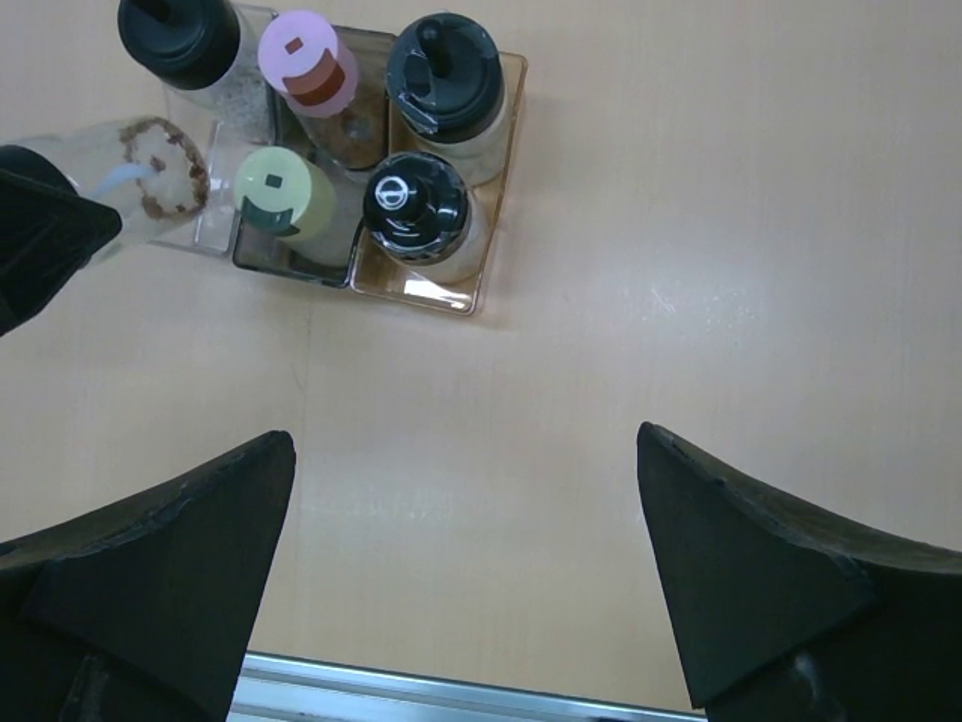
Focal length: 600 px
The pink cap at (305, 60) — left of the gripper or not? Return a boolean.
True
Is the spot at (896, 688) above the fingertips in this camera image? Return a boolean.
False.
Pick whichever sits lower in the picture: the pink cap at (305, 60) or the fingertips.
In the picture, the fingertips appear lower than the pink cap at (305, 60).
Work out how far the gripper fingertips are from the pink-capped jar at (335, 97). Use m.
0.266 metres.
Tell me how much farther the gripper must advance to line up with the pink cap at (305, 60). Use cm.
Something like 25.1 centimetres.
